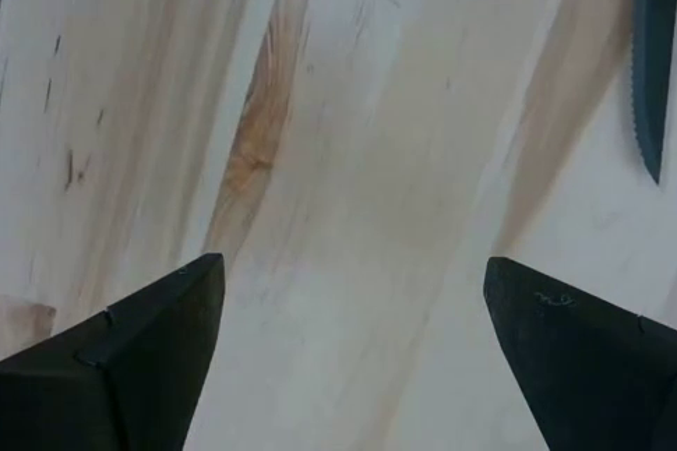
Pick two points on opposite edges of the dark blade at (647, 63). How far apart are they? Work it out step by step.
Physical span ≈ 1.3 cm
Opposite edges: (633, 62), (671, 65)
Span in the image = sqrt((671 - 633)^2 + (65 - 62)^2) = 38 px
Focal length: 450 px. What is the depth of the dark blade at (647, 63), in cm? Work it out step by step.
Distance = focal length * physical span / span in the image = 450 * 1.3 / 38 = 15.4 cm
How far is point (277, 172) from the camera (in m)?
0.161
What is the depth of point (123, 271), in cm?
16.3
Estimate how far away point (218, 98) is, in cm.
15.5
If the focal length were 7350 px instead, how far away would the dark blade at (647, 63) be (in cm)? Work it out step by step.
Distance = focal length * physical span / span in the image = 7350 * 1.3 / 38 = 251.4 cm
